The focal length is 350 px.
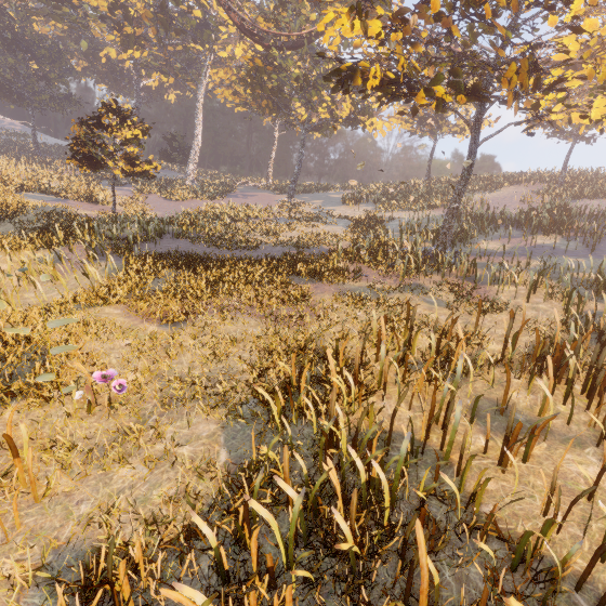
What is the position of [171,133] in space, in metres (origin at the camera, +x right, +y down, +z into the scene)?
(-17.76, -22.80, 48.34)

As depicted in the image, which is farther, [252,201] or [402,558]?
[252,201]

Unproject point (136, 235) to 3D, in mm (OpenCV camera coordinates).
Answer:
(-8573, -3449, 18269)

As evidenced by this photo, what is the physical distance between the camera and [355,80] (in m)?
11.8

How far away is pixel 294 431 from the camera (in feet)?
19.7

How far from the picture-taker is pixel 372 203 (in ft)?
116

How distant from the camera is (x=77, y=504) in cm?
480

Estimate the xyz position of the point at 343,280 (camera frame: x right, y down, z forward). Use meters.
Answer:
(1.54, -0.81, 13.05)

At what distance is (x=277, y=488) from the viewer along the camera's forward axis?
470cm

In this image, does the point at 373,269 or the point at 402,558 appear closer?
the point at 402,558

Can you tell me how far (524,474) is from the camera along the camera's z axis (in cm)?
499

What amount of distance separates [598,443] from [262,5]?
2119 inches

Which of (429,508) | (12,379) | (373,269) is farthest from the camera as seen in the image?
(373,269)

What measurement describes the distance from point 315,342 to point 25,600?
21.7ft

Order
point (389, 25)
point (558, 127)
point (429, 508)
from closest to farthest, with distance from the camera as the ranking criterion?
point (429, 508) → point (389, 25) → point (558, 127)

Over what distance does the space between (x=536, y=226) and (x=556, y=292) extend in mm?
11791

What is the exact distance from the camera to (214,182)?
51502 mm

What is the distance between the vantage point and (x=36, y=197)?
2742 centimetres

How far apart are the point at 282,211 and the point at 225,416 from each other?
25307mm

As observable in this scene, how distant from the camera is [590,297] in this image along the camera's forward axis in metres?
11.4

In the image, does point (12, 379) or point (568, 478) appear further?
point (12, 379)

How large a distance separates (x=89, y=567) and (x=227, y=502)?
5.42 ft

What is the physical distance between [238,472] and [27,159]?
202 feet
